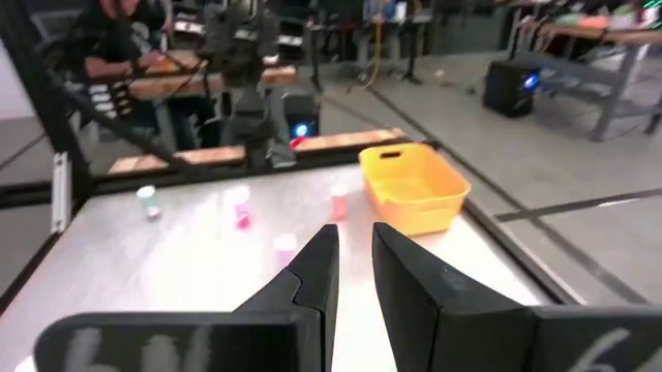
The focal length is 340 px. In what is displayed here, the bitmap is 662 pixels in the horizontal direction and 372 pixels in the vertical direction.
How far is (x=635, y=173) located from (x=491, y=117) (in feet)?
3.170

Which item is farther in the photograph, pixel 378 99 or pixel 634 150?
pixel 378 99

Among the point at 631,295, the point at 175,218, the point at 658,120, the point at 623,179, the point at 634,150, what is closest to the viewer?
the point at 175,218

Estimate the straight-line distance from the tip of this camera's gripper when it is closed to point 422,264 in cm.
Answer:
3.3

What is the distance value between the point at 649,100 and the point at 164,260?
11.304 feet

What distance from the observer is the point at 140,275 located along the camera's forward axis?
42.9cm

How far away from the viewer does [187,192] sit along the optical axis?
0.573 metres

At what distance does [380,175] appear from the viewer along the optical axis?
1.896ft

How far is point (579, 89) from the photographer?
265.9cm

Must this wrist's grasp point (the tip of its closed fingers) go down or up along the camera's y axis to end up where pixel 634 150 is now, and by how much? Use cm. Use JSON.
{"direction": "up", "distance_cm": 23.9}

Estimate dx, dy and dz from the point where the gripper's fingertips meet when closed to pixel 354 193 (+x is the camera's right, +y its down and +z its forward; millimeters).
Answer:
(31, -3, 455)

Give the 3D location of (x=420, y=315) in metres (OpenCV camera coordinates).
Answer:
(0.019, 0.028, 0.071)

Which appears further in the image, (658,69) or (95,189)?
(658,69)

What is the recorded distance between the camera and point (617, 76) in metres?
2.170

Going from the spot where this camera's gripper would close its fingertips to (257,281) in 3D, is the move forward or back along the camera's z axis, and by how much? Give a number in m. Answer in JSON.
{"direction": "forward", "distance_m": 0.309}

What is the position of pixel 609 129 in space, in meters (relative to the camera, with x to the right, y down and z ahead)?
(2.041, -0.397, 2.420)

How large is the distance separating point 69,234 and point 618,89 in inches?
114.92

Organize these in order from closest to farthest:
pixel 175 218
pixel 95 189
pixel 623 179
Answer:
pixel 175 218 < pixel 95 189 < pixel 623 179

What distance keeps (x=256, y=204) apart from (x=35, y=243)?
0.314 meters

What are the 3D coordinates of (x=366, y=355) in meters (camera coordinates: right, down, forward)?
(0.038, 0.175, 0.341)

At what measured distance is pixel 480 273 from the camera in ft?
1.390

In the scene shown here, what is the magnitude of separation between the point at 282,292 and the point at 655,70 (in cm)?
388.3

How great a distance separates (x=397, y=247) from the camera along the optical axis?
89 millimetres

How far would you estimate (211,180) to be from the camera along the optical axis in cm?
60.5

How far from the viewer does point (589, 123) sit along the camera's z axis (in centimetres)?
250.5

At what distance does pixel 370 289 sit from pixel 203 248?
0.236 metres

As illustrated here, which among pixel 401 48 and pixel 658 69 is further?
pixel 401 48
